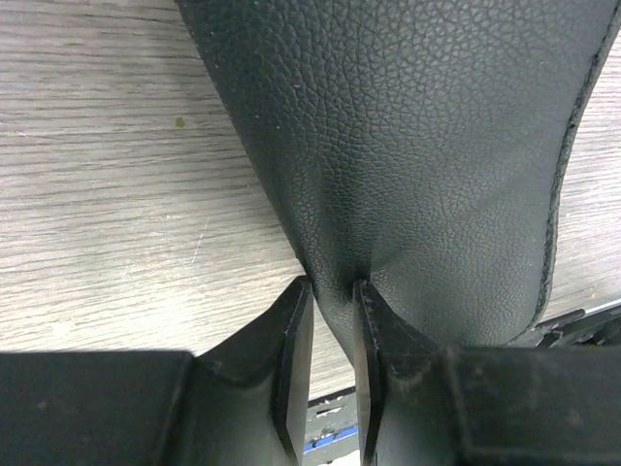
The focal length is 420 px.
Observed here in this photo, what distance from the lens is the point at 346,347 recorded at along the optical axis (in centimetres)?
17.5

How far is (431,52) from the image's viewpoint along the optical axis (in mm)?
98

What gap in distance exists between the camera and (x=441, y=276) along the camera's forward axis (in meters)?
0.153

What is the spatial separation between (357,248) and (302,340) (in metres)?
0.039

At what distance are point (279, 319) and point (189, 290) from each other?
6.2 cm

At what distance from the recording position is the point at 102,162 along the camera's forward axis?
0.360 feet

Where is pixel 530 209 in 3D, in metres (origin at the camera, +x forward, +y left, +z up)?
(0.151, -0.082, 0.009)

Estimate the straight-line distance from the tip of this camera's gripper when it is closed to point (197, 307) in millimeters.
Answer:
51

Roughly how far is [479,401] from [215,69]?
0.092m

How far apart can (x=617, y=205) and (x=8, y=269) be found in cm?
29.8

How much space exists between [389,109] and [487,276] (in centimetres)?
9.2

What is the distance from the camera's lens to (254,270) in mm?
158

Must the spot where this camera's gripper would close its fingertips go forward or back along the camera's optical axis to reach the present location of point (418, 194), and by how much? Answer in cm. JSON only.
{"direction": "back", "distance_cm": 2.3}

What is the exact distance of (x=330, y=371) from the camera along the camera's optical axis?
9.41 inches

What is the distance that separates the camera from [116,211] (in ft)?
0.395

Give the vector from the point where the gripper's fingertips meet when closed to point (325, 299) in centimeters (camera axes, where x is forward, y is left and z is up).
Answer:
(-0.2, 0.1, -0.5)

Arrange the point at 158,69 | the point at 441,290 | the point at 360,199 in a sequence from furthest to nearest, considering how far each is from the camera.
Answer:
the point at 441,290 → the point at 360,199 → the point at 158,69

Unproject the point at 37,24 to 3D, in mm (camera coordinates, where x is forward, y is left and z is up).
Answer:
(86, 54, 41)

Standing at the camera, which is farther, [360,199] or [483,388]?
[360,199]

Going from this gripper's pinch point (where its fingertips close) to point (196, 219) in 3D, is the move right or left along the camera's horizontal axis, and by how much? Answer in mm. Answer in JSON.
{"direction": "left", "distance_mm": 42}

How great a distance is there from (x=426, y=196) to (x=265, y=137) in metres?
0.053

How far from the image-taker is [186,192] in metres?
0.125

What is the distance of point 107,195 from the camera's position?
0.116 meters

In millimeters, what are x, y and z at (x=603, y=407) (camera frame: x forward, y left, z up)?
(30, -22, -13)

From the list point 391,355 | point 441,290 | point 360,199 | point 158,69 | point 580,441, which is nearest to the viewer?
point 580,441

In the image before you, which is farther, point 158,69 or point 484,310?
point 484,310

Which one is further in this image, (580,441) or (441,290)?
(441,290)
